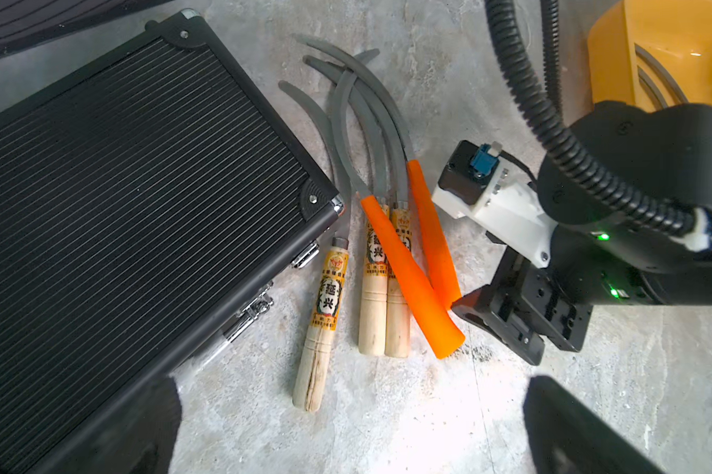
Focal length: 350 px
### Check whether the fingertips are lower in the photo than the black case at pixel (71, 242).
Yes

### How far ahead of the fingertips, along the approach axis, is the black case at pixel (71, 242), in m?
~0.13 m

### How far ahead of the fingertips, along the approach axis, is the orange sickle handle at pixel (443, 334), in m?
~0.15 m

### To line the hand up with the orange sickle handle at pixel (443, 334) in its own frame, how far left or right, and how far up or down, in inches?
Right 3 in, down 6 in

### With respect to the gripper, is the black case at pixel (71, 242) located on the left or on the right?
Left

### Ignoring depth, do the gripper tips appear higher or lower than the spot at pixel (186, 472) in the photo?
Higher

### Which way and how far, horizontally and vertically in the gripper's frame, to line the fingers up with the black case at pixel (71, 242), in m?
Left 0.19 m, down 0.05 m

